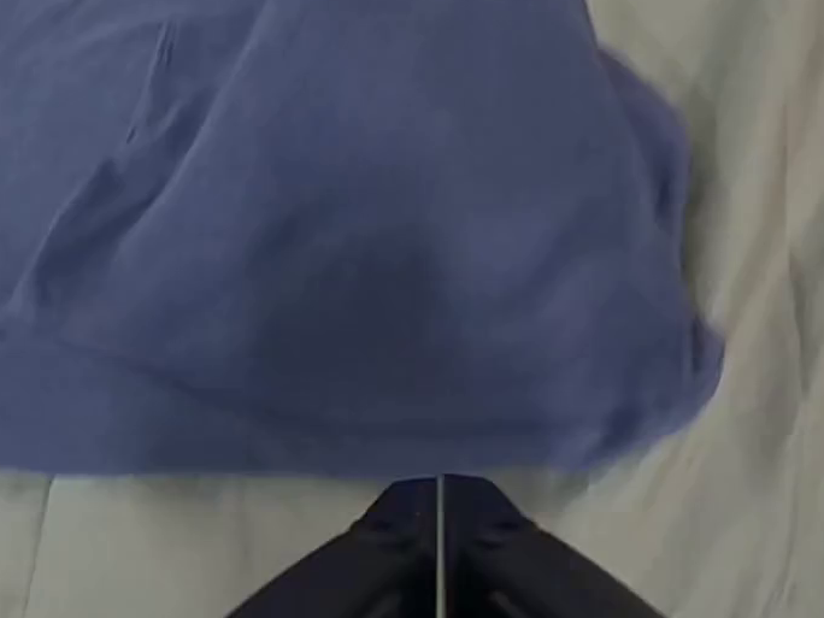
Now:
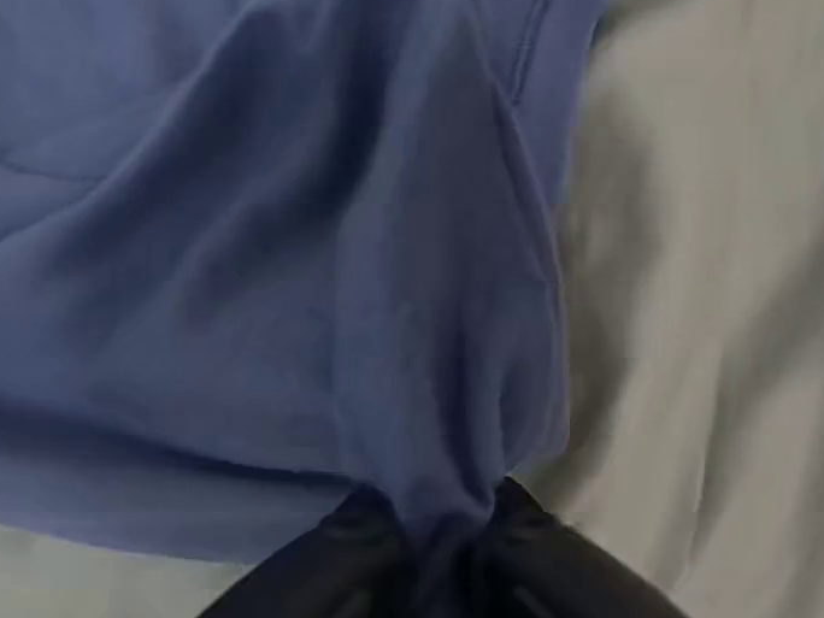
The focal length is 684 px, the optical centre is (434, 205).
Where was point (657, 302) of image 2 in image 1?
[735, 223]
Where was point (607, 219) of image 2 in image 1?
[687, 171]
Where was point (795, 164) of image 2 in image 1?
[814, 121]
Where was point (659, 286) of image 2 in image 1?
[734, 212]
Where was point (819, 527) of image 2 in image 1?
out of view
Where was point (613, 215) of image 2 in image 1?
[691, 168]
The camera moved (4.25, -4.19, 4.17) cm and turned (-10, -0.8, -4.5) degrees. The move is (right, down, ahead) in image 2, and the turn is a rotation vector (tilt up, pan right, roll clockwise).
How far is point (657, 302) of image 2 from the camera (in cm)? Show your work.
In image 1: (735, 223)
Lens distortion: too large to triangulate
Depth by eye ≈ 14.5 cm
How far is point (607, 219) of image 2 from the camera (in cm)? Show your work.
In image 1: (687, 171)
Lens distortion: too large to triangulate
Depth by eye ≈ 15.4 cm
